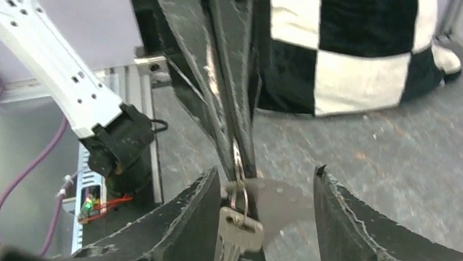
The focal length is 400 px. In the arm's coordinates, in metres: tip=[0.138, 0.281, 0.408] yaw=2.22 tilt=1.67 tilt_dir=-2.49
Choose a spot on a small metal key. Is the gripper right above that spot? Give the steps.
Small metal key: pixel (234, 238)
Where the gripper would land: (264, 237)
Offset right in the image ≈ -0.014 m
Offset up in the image ≈ -0.001 m
Image right, in the arm's axes = (cos(yaw), sin(yaw)) = (cos(2.22), sin(2.22)) = (-0.605, 0.797)
Image up, in the arm's axes = (-sin(yaw), cos(yaw)) = (-0.797, -0.605)
Move = offset right · image right + offset up · image up = -0.014 · (-0.605, 0.797) + (-0.001) · (-0.797, -0.605) = (0.009, -0.011) m
New position = tip + move = (0.138, 0.281) + (0.009, -0.011) = (0.147, 0.270) m
Distance to move = √(0.009² + (-0.011)²) = 0.014 m
Lined up (within 0.02 m)? 0.014 < 0.02, so yes
